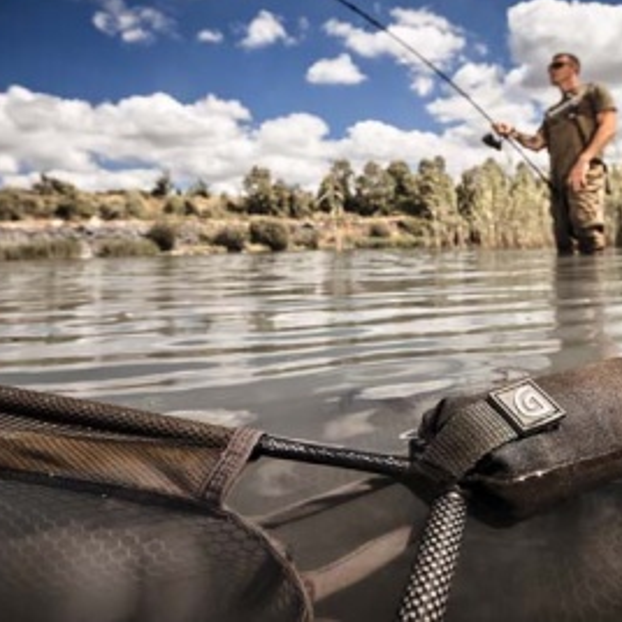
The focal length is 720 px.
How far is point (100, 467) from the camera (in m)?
1.214
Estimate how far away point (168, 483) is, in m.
1.196
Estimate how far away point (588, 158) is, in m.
4.224
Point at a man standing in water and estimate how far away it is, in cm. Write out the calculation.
Pixel: (574, 156)
Edges: (567, 54), (583, 254)
Apparent size = √((583 − 567)² + (254 − 54)²) = 201 px
Real size ≈ 122.2 cm
Depth = focal length × real size ÷ apparent size = 720 × 122.2 ÷ 201 = 437.7 cm
